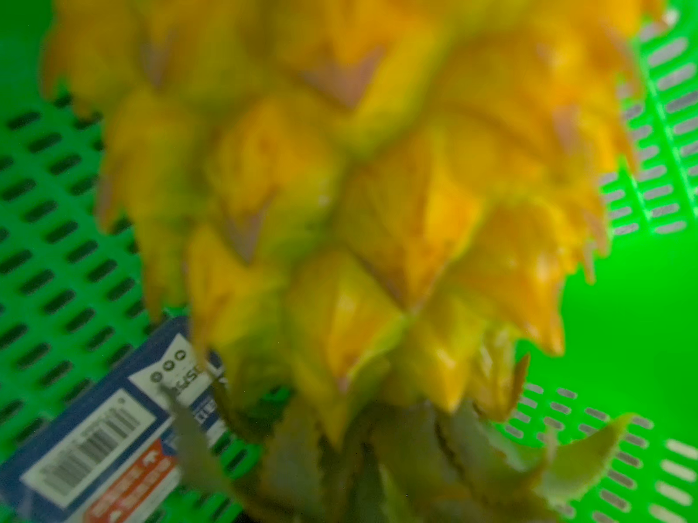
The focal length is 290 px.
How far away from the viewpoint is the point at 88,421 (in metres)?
0.081

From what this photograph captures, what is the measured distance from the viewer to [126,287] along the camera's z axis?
0.286ft

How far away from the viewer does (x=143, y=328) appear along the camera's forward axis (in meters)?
0.088

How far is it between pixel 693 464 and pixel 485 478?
100 mm

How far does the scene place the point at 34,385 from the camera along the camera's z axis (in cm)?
7.8

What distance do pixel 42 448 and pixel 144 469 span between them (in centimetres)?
2.3

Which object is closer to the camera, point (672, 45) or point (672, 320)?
point (672, 45)

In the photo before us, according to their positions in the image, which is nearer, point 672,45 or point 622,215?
point 672,45

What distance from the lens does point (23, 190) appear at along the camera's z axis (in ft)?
0.265

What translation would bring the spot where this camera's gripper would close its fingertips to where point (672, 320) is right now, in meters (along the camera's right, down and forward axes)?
(0.117, -0.030, 0.009)

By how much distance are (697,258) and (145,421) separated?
0.608ft

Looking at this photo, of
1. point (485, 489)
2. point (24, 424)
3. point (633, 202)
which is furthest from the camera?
point (633, 202)

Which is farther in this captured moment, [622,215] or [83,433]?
[622,215]

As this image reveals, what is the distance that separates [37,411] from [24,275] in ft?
0.104

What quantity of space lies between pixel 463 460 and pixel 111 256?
4.01 inches

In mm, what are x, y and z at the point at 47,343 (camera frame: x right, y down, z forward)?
(-75, 19, 80)

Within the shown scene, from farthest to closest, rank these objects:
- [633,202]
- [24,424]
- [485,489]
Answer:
[633,202] → [24,424] → [485,489]

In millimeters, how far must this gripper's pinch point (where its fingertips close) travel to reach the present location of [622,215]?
119

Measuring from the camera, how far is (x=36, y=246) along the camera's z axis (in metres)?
0.081

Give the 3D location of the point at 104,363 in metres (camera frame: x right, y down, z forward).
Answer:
(-0.065, 0.026, 0.084)

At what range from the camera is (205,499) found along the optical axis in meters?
0.091

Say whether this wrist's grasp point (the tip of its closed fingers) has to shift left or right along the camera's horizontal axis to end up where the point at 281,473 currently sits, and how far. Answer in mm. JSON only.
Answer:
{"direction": "left", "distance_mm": 21}

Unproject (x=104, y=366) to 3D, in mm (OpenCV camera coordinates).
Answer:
(-65, 26, 84)

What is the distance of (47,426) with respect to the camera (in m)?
0.079

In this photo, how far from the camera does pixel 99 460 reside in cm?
8.1
